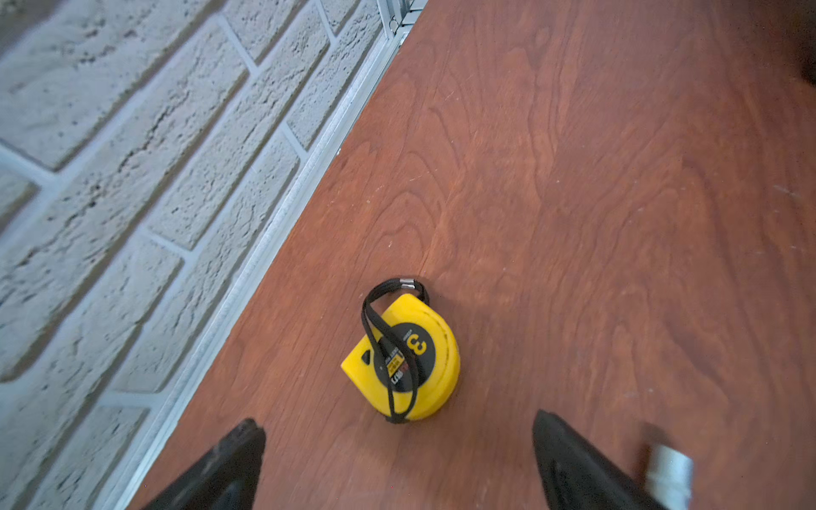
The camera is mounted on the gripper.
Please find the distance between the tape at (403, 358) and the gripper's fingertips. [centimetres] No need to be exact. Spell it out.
Five centimetres
